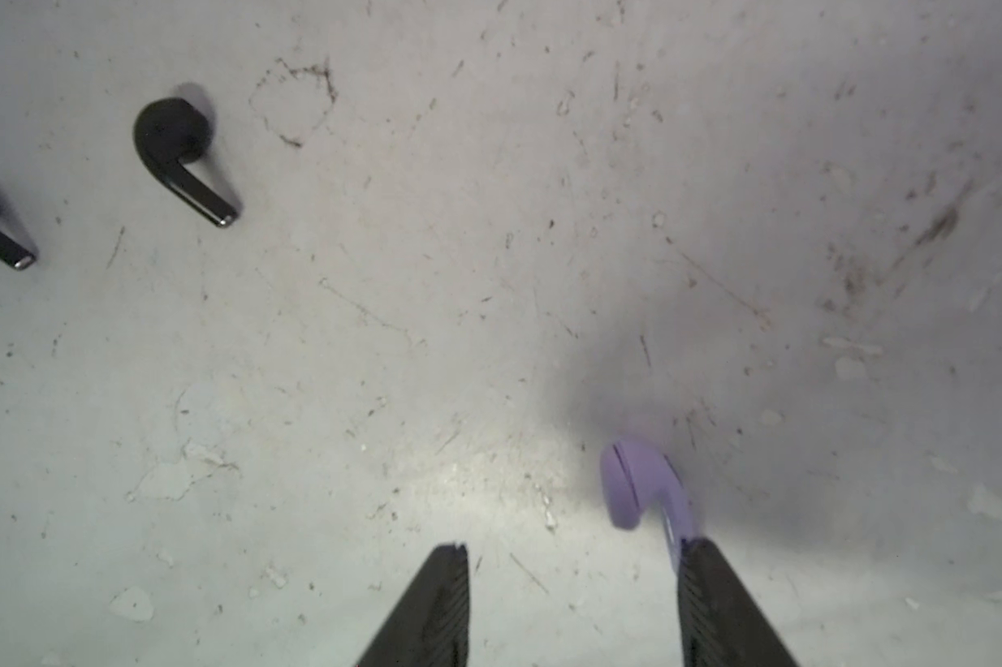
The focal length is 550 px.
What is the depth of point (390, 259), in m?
0.134
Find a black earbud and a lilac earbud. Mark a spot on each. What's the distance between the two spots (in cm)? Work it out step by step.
Black earbud: at (173, 132), depth ≈ 13.7 cm
Lilac earbud: at (638, 477), depth ≈ 12.2 cm
Gap in the image plane ≈ 13.7 cm
Depth gap = 13.7 − 12.2 = 1.5 cm
Straight-line distance = √(gap in the image plane² + depth gap²) = √(13.7² + 1.5²) = 13.8 cm
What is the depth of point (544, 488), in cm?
13.0
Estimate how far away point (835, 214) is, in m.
0.109
